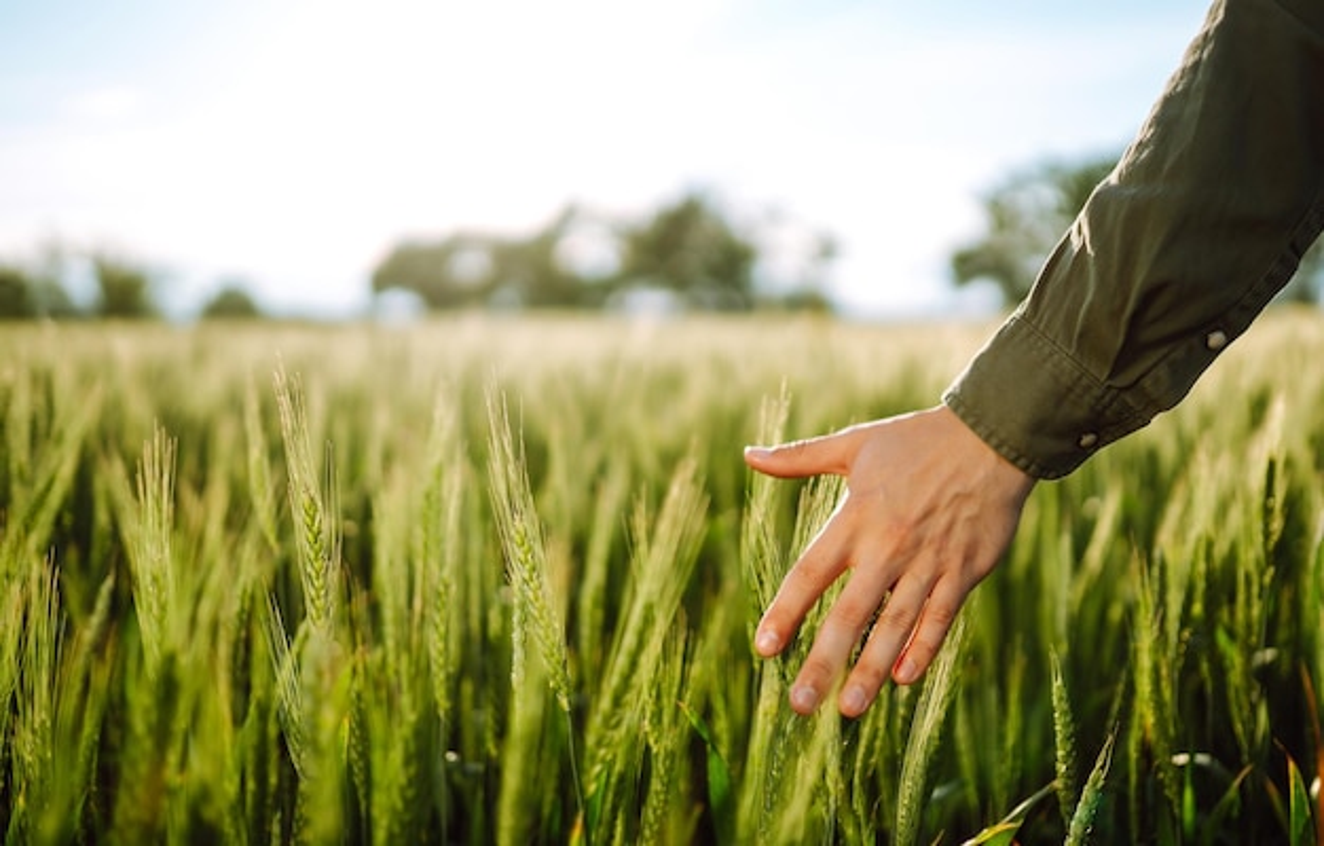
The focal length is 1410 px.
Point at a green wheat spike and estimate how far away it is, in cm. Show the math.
Location: (525, 559)
Edge pixels: (491, 394), (567, 711)
Span in the image = sqrt((567 - 491)^2 + (711 - 394)^2) = 326 px
Physical span ≈ 17.0 cm
Distance = focal length * physical span / span in the image = 1410 * 17.0 / 326 = 73.5 cm
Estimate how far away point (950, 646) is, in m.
0.79
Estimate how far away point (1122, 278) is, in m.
0.82
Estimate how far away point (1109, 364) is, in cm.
83.6
